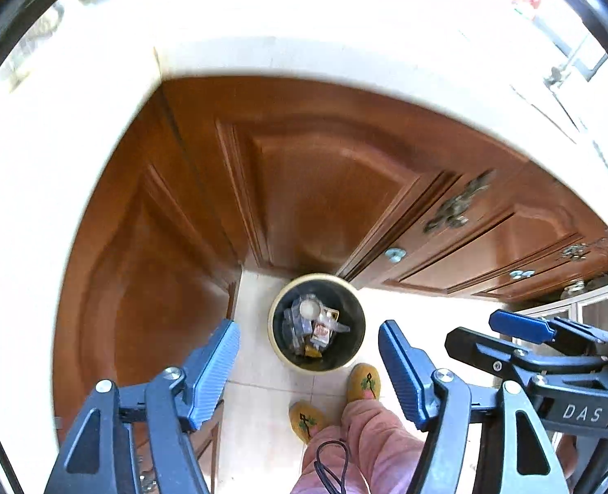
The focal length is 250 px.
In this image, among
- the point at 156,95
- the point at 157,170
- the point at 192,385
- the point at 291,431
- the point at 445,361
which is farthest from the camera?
the point at 445,361

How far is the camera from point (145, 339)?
0.232 meters

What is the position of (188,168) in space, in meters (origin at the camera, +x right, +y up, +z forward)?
(-0.145, 0.100, 0.283)

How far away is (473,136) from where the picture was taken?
6.69 inches

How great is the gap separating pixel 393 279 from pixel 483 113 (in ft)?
1.985

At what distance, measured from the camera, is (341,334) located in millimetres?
698

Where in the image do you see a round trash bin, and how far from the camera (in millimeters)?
[271, 323], 556 millimeters

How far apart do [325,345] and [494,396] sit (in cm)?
66.6

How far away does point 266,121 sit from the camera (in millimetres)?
214

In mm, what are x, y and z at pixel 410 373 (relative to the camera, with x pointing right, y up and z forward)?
(37, -43, 74)

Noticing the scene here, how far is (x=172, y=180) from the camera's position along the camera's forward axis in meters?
0.253

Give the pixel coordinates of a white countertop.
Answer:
[40,188]

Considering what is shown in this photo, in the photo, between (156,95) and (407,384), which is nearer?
(407,384)

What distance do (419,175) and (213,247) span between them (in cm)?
38.2

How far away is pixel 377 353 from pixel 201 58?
86.2 centimetres

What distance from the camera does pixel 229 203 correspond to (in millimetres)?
389

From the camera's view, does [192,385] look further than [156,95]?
No

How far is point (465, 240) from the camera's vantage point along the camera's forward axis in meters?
0.395

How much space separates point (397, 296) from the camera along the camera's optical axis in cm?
83.0
